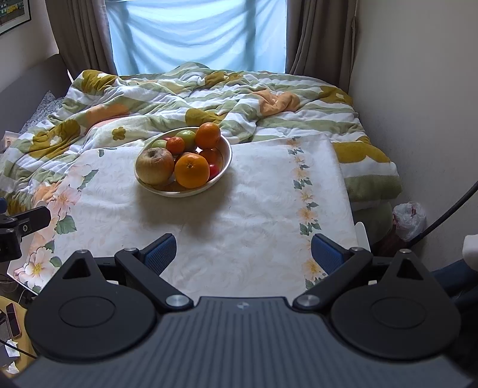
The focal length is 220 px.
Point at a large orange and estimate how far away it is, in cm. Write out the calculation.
Pixel: (191, 169)
Edge pixels: (174, 170), (209, 170)
Span in the image = 209 - 174 = 35 px
Physical span: about 5.7 cm
Distance = focal length * physical span / span in the image = 220 * 5.7 / 35 = 35.8 cm
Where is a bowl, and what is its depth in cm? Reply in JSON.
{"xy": [171, 189], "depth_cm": 38.2}
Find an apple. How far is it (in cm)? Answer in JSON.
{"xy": [155, 163], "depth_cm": 35.0}
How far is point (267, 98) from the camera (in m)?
0.944
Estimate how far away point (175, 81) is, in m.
1.093
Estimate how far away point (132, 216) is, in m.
0.365
